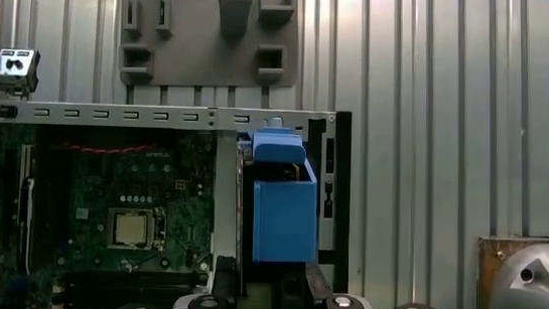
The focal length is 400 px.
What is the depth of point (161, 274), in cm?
43.8
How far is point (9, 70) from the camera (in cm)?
33.1
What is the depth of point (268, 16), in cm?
45.2
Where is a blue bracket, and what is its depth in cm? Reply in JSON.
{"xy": [285, 204], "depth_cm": 12.4}
